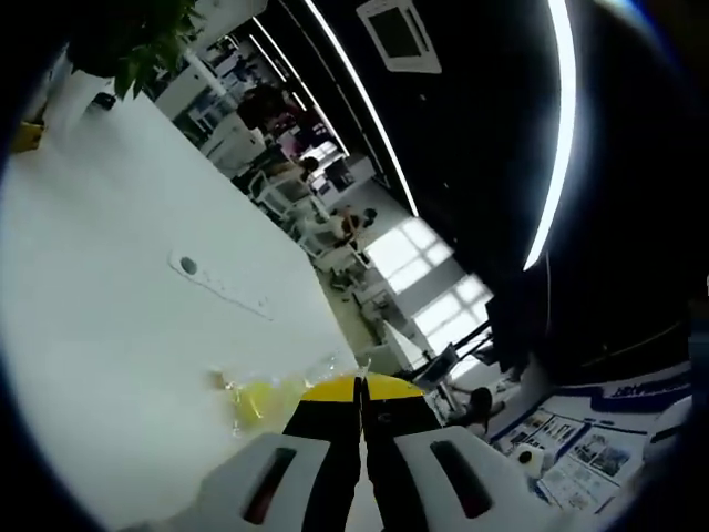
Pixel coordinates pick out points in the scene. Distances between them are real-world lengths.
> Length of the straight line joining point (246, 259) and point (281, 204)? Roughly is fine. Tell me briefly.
Straight-line distance, point (246, 259) to point (281, 204): 2.3 meters.
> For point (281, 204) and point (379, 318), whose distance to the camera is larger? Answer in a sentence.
Of point (281, 204) and point (379, 318), the camera is farther from point (379, 318).
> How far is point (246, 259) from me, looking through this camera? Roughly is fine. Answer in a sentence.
The estimated depth of point (246, 259) from the camera is 0.6 meters.
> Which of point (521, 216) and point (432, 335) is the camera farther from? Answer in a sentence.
Of the pair point (521, 216) and point (432, 335), the one farther out is point (432, 335).
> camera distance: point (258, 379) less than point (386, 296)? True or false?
true
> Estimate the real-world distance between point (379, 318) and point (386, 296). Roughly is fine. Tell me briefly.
The distance from point (379, 318) to point (386, 296) is 0.5 meters.
